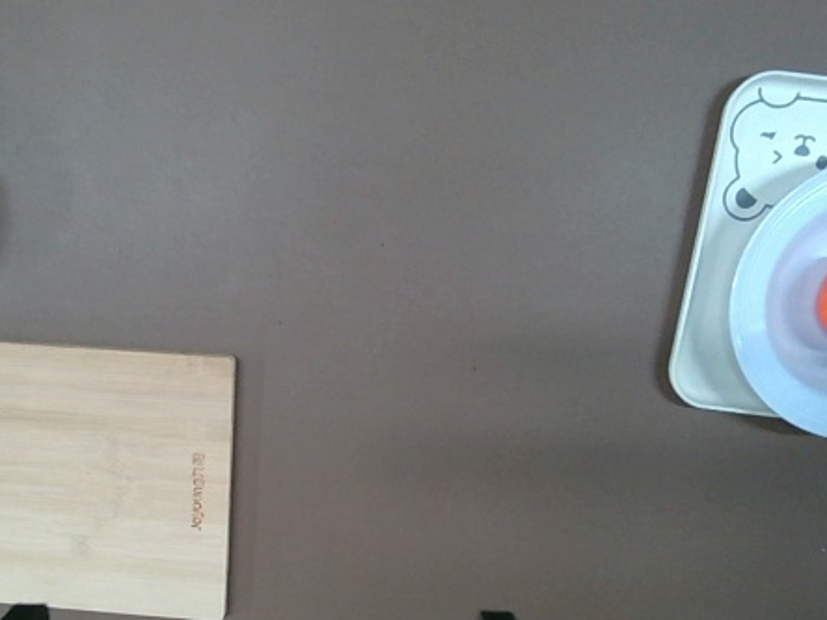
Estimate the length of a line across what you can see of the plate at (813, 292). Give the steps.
Actual size ≈ 20.4 cm
Endpoints: (813, 177), (813, 432)
Size in pixels = 432 − 177 = 255 px
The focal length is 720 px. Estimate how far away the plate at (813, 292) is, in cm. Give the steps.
Depth = focal length × actual size ÷ size in pixels = 720 × 20.4 ÷ 255 = 57.6 cm
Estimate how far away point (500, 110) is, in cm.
56.9
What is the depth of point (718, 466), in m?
0.609
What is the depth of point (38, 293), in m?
0.609
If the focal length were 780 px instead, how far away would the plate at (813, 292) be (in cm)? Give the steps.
Depth = focal length × actual size ÷ size in pixels = 780 × 20.4 ÷ 255 = 62.4 cm
